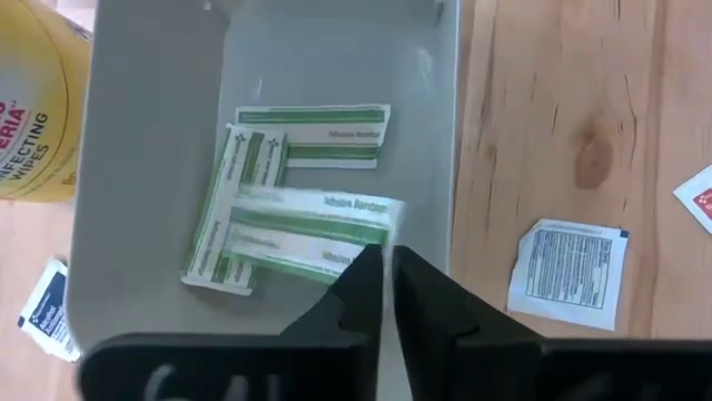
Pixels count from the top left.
Let's figure out how wide the small white packet at column 564, row 285 is. 49 millimeters
How far from the camera would you say the green-striped strip packet at column 335, row 133 is? 195 millimeters
